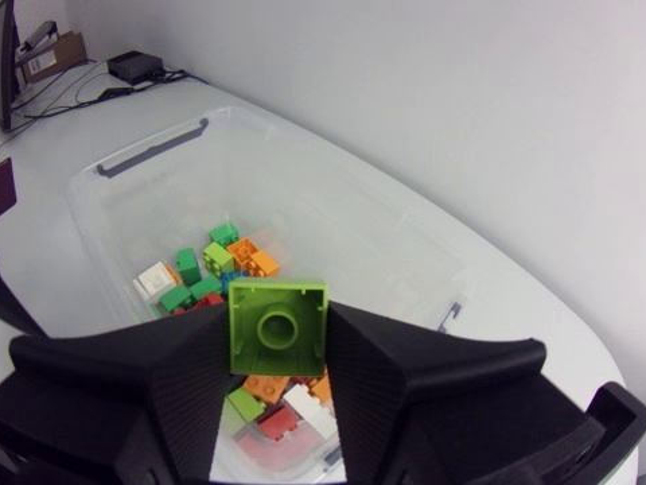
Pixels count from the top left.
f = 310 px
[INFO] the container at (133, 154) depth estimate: 22.7cm
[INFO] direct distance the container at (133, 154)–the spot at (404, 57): 39.3cm
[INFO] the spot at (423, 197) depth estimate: 50.9cm
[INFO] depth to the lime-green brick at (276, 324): 9.8cm
